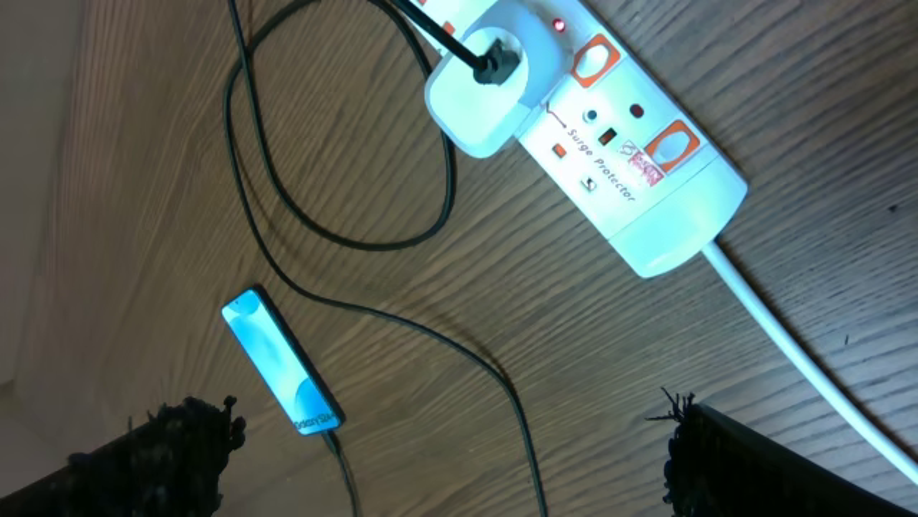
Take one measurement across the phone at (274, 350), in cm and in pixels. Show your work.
Physical size ≈ 15.5 cm
Edges: (239, 296), (325, 430)
Apparent size = √((325 - 239)² + (430 - 296)²) = 159 px
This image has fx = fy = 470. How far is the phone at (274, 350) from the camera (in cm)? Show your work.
Distance = focal length × physical size / apparent size = 470 × 15.5 / 159 = 45.8 cm
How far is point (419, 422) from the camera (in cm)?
40.3
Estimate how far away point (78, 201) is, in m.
0.546
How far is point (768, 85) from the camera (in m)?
0.208
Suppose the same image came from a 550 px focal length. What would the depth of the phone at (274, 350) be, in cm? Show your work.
Distance = focal length × physical size / apparent size = 550 × 15.5 / 159 = 53.6 cm
